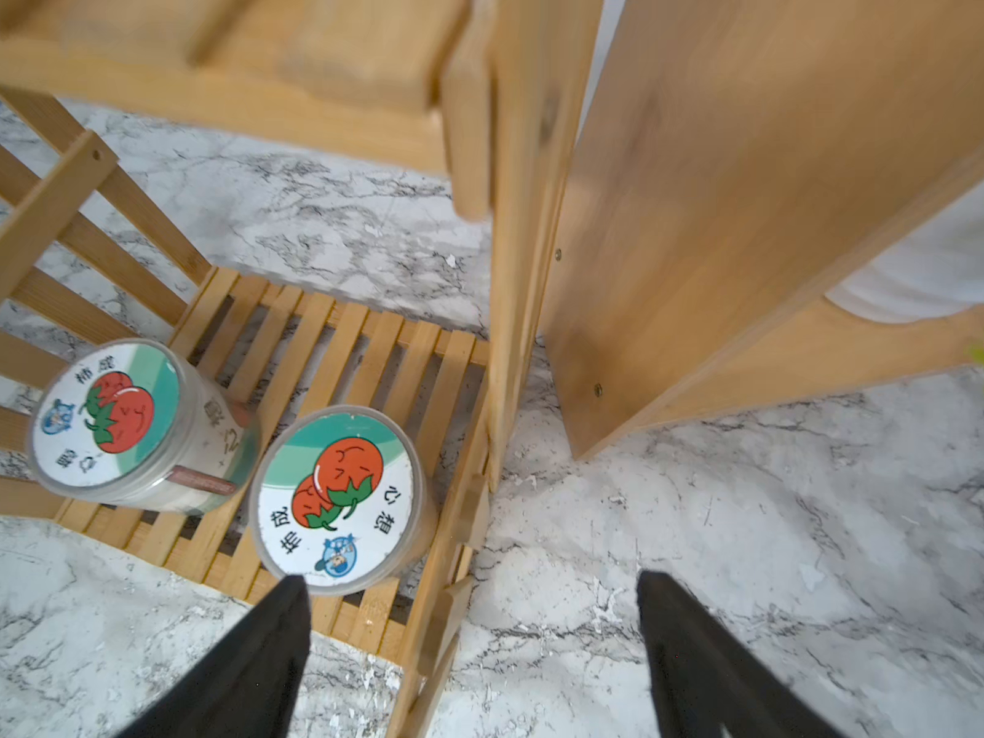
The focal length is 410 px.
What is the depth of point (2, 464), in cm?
32.5
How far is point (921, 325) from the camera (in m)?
0.254
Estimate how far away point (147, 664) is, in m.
0.269
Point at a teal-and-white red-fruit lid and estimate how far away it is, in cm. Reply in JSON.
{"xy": [336, 503], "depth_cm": 19.3}
